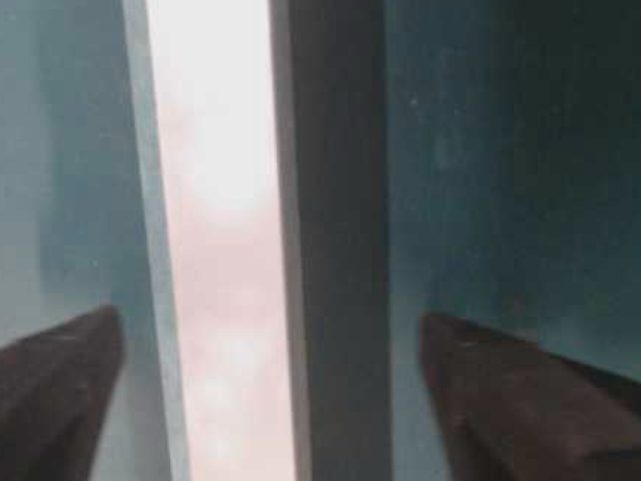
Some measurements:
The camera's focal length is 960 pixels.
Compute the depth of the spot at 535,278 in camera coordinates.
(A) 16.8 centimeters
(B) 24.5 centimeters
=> A
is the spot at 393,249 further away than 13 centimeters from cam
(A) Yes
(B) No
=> A
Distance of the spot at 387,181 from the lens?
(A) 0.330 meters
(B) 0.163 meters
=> B
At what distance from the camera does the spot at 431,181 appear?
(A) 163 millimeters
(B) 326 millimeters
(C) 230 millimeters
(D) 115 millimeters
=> A
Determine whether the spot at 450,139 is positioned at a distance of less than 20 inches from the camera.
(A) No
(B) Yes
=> B
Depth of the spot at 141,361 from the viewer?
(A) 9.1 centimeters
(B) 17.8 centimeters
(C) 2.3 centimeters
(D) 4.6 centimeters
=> B
